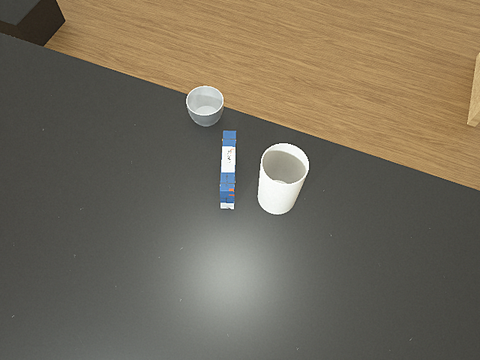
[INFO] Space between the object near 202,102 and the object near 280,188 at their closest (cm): 17.4
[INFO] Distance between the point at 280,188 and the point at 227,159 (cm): 13.1
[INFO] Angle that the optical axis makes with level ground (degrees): 63
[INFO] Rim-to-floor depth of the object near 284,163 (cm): 13.4
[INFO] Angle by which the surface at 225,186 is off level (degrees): 0
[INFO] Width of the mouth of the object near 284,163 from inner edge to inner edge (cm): 8.0
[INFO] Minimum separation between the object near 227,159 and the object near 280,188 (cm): 4.6
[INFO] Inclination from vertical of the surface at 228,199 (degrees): 0
